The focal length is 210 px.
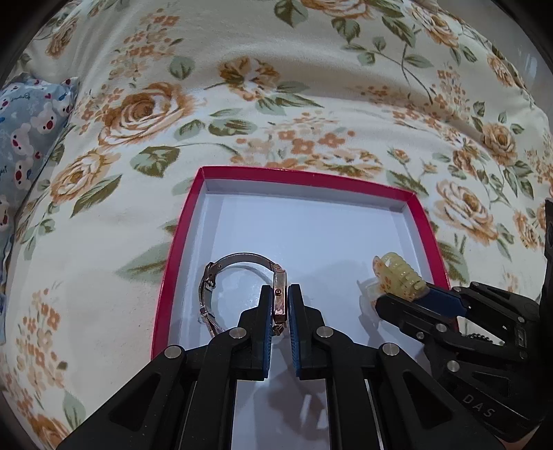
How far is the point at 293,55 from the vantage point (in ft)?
0.847

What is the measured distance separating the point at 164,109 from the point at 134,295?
0.977 feet

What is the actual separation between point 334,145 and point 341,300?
20.3 cm

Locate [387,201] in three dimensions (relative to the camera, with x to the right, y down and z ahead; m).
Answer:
(0.111, -0.037, 0.198)

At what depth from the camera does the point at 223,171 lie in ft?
0.573

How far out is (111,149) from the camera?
0.786 ft

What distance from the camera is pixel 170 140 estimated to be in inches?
9.96

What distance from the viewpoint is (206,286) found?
5.26 inches

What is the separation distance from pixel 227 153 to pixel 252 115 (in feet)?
0.297

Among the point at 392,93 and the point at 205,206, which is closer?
the point at 205,206

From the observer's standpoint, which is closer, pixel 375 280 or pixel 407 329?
pixel 407 329

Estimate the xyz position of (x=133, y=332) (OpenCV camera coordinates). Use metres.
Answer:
(-0.108, 0.071, 0.119)

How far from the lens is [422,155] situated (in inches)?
10.72

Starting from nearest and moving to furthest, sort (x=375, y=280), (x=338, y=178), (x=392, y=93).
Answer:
(x=375, y=280) < (x=338, y=178) < (x=392, y=93)

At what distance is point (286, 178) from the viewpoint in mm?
183

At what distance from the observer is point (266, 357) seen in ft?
0.236

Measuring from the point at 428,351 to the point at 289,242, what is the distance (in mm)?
129
